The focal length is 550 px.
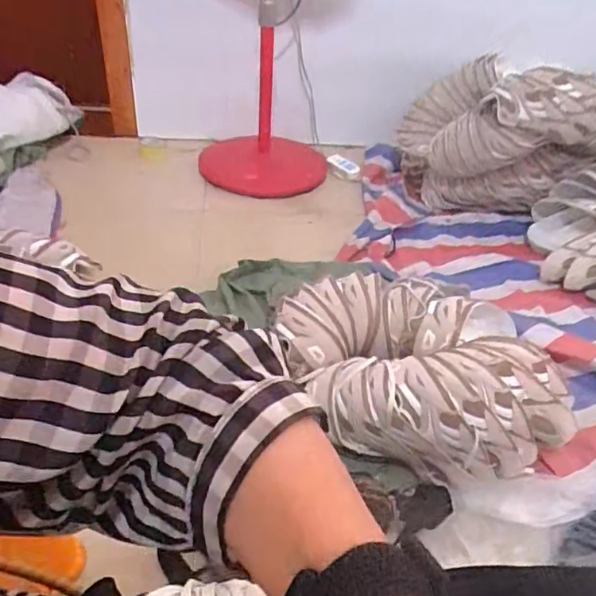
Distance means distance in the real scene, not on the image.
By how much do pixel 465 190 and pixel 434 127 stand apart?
0.212 meters

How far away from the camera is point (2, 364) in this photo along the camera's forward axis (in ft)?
0.665

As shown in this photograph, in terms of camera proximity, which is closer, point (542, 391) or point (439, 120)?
point (542, 391)

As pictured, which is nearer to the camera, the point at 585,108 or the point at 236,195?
the point at 585,108

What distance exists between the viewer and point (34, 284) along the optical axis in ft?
0.752

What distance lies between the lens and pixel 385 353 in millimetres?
1073

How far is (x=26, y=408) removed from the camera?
212mm

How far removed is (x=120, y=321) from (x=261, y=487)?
100 mm

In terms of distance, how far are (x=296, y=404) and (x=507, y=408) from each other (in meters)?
0.738

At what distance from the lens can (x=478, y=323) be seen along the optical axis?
1180 mm

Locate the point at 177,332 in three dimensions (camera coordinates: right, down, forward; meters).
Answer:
(-0.057, 0.016, 0.260)

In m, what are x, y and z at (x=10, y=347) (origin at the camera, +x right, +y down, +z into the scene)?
(-0.107, 0.019, 0.206)

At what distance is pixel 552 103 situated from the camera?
136.0cm

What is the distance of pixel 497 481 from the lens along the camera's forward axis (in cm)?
89.1

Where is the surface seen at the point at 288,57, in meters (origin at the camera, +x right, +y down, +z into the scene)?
(-0.038, -0.988, 2.277)

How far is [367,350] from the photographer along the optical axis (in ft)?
3.511

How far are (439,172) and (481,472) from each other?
0.999 meters

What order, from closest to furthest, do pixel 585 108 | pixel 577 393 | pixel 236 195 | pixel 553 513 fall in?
pixel 553 513 < pixel 577 393 < pixel 585 108 < pixel 236 195

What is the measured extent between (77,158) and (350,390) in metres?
1.794

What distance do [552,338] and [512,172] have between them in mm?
560

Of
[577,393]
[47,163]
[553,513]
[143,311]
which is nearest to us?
[143,311]

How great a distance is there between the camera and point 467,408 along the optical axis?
838 mm

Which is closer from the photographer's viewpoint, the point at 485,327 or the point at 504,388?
the point at 504,388
